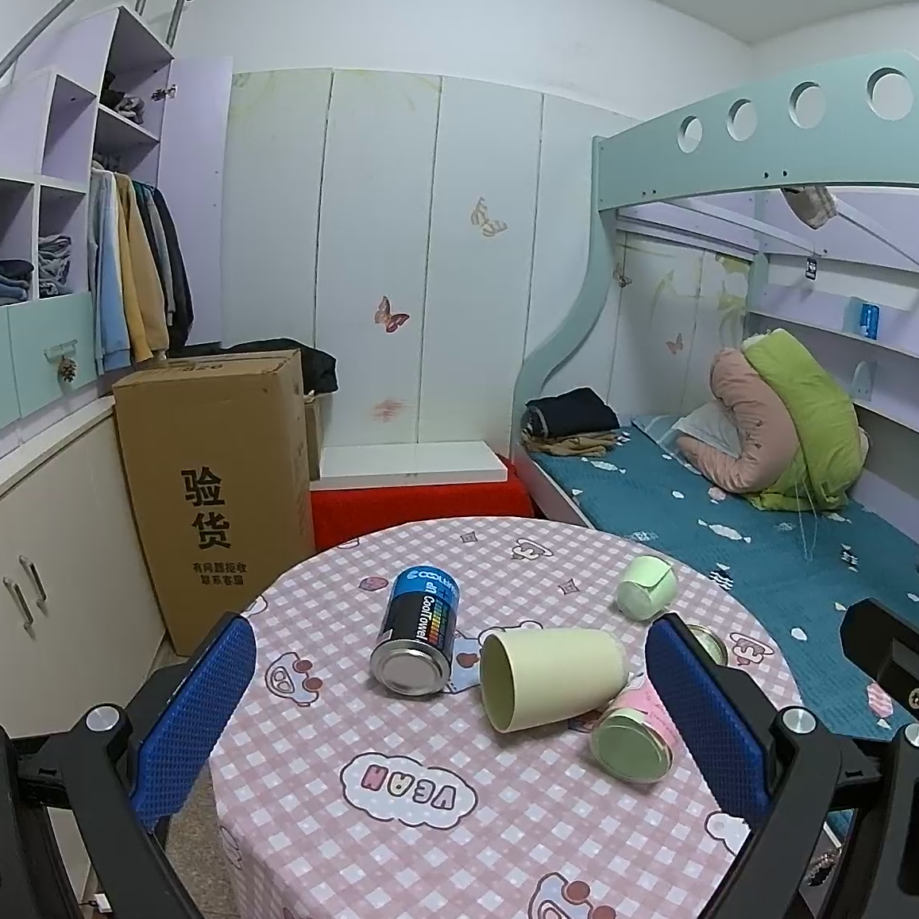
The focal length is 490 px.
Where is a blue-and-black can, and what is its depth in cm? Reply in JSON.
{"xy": [416, 630], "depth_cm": 37.7}
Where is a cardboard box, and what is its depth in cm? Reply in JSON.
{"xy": [218, 489], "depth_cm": 111.3}
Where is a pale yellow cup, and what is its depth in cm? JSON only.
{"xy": [555, 676], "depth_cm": 33.1}
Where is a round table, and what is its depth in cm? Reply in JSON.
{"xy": [448, 863], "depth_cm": 24.7}
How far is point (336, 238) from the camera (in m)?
1.576
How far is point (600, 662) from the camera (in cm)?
34.7
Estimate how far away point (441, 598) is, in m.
0.426
